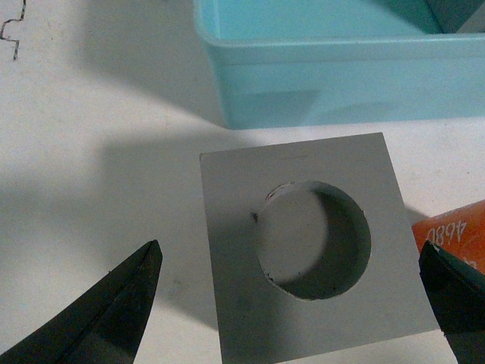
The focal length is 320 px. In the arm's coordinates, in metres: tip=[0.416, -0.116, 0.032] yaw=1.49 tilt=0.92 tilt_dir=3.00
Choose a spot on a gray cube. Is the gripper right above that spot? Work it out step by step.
Gray cube: at (238, 189)
Where the gripper would land: (265, 261)
Offset right in the image ≈ -0.013 m
Offset up in the image ≈ 0.028 m
Image right, in the arm's axes = (cos(yaw), sin(yaw)) = (cos(1.49), sin(1.49)) = (0.081, 0.997)
Image up, in the arm's axes = (-sin(yaw), cos(yaw)) = (-0.997, 0.081)
Move = offset right × image right + offset up × image up = -0.013 × (0.081, 0.997) + 0.028 × (-0.997, 0.081) = (-0.029, -0.011) m
Goal = tip + move = (0.416, -0.116) + (-0.029, -0.011) = (0.387, -0.127) m
Length of the move = √((-0.029)² + (-0.011)²) = 0.031 m
Lined up (within 0.02 m)? 0.031 ≥ 0.02, so no
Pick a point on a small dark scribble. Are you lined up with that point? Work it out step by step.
Small dark scribble: at (18, 19)
Where the gripper would land: (265, 261)
Offset right in the image ≈ -0.193 m
Offset up in the image ≈ 0.193 m
Image right, in the arm's axes = (cos(yaw), sin(yaw)) = (cos(1.49), sin(1.49)) = (0.081, 0.997)
Image up, in the arm's axes = (-sin(yaw), cos(yaw)) = (-0.997, 0.081)
Move = offset right × image right + offset up × image up = -0.193 × (0.081, 0.997) + 0.193 × (-0.997, 0.081) = (-0.208, -0.177) m
Goal = tip + move = (0.416, -0.116) + (-0.208, -0.177) = (0.208, -0.293) m
Length of the move = √((-0.208)² + (-0.177)²) = 0.273 m
Lined up (within 0.02 m)? 0.273 ≥ 0.02, so no
